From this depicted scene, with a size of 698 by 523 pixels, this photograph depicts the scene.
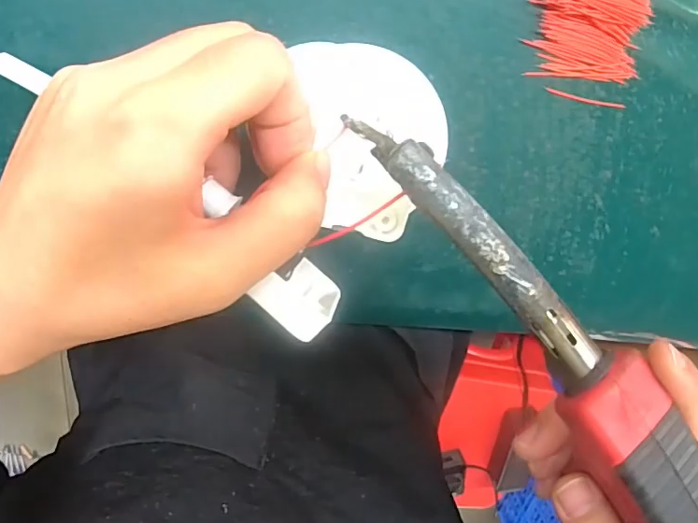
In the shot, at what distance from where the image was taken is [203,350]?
1.189 feet

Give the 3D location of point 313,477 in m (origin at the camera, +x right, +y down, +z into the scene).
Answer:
(-0.015, 0.105, 0.266)

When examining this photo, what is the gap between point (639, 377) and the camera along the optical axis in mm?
146

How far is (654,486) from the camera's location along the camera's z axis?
14.0cm

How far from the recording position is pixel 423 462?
0.30 metres

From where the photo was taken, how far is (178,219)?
0.445 ft

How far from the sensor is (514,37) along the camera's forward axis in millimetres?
261

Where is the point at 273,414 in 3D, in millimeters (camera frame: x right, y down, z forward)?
(-41, 84, 306)

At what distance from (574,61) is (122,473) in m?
0.30

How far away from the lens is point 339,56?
188mm

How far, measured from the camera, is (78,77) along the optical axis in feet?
0.42

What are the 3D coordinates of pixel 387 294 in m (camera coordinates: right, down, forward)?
(0.020, 0.017, 0.300)

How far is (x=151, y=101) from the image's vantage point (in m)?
0.12
